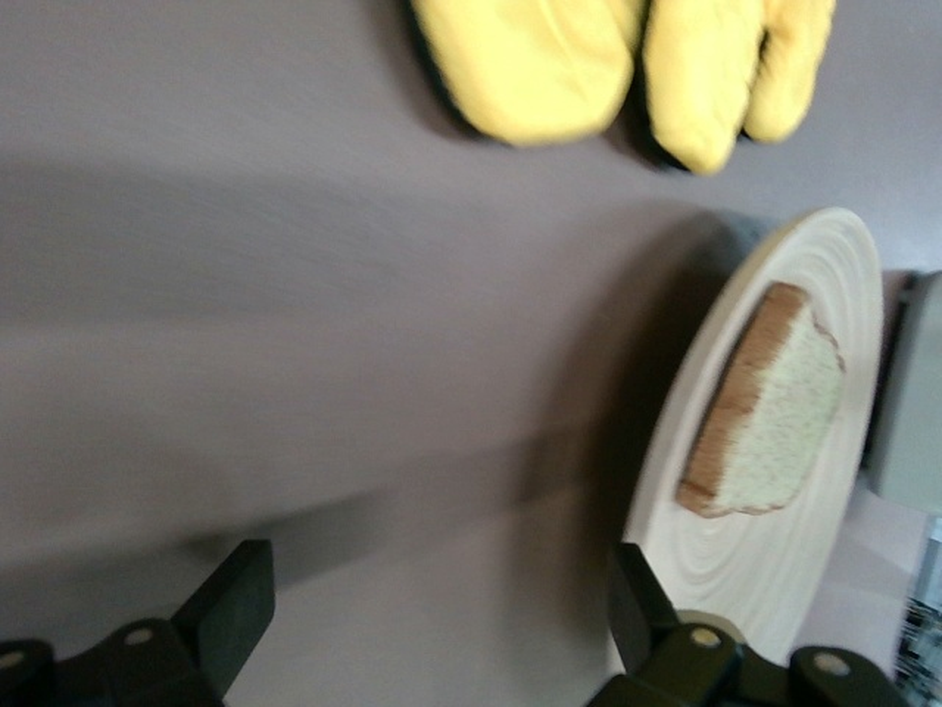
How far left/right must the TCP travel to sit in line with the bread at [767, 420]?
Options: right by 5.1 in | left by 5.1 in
right by 5.1 in
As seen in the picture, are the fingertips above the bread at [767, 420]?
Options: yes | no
no
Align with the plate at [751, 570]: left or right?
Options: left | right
right
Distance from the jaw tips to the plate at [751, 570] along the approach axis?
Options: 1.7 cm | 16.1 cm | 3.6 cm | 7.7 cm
16.1 cm
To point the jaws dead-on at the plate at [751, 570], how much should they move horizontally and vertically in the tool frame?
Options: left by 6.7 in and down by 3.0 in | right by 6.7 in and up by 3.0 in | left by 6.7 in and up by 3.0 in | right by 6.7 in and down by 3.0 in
right by 6.7 in and down by 3.0 in
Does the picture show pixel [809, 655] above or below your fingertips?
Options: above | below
below
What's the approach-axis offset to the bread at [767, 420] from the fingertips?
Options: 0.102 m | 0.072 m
0.072 m
